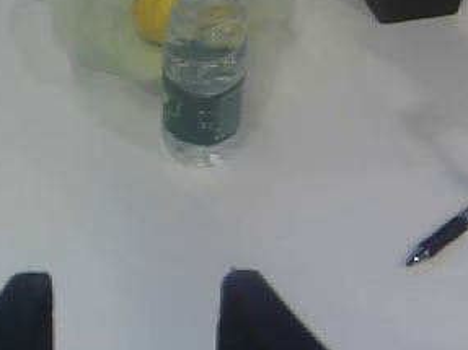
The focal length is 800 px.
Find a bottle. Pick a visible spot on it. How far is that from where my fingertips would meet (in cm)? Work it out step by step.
Where the fingertips would meet: at (135, 328), depth: about 12.0 cm
Bottle: at (204, 48), depth: about 53.2 cm
Forward = object depth - fingertip depth = 53.2 - 12.0 = 41.2 cm
Right of the fingertips: about 5.4 cm
Down from the fingertips: about -7.8 cm
Straight-line distance = sqrt(forward^2 + right^2 + down^2) = sqrt(41.2^2 + 5.4^2 + (-7.8)^2) = 42.3 cm
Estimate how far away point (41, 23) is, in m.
0.738
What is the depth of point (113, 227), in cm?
57.2
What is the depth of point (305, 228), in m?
0.566
